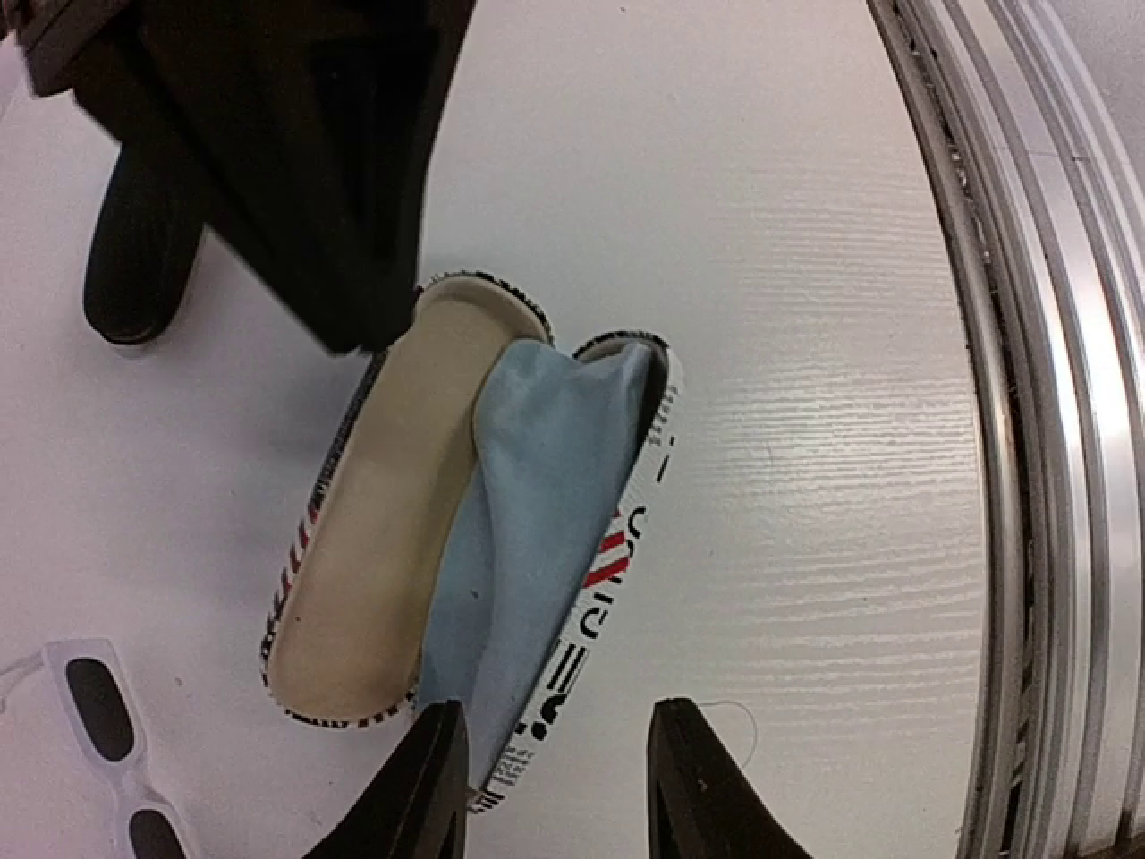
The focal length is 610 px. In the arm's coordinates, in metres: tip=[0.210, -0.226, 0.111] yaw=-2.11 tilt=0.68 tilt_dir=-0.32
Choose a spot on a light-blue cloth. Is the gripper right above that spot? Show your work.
Light-blue cloth: at (559, 419)
Where the gripper would land: (610, 643)
Error right in the image ≈ -0.014 m
Error up in the image ≈ 0.073 m
Image right, in the arm's axes = (cos(yaw), sin(yaw)) = (cos(-2.11), sin(-2.11)) = (-0.513, -0.858)
Image up, in the arm's axes = (-sin(yaw), cos(yaw)) = (0.858, -0.513)
Move = error right × image right + error up × image up = -0.014 × (-0.513, -0.858) + 0.073 × (0.858, -0.513) = (0.070, -0.025) m
Goal = tip + move = (0.210, -0.226) + (0.070, -0.025) = (0.280, -0.251) m
Length of the move = √(0.070² + (-0.025)²) = 0.074 m
Lined up (within 0.02 m)? 0.074 ≥ 0.02, so no
